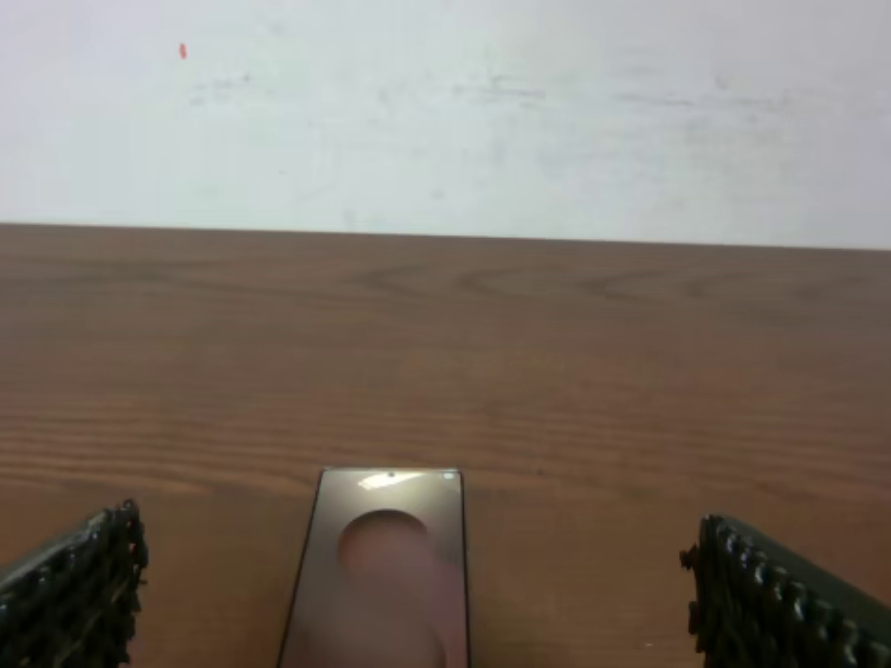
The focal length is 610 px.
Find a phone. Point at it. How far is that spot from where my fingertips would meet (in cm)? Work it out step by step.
Where the fingertips would meet: pixel (426, 547), depth ~ 9.5 cm
Phone: pixel (379, 602), depth ~ 27.0 cm
Forward = object depth - fingertip depth = 27.0 - 9.5 = 17.5 cm
Right of the fingertips ~ -2.3 cm
Down from the fingertips ~ 8.7 cm
Straight-line distance = sqrt(forward**2 + right**2 + down**2) = sqrt(17.5**2 + (-2.3)**2 + 8.7**2) = 19.7 cm
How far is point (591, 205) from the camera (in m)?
0.603
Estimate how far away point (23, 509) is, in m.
0.302
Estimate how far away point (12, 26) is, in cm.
50.8
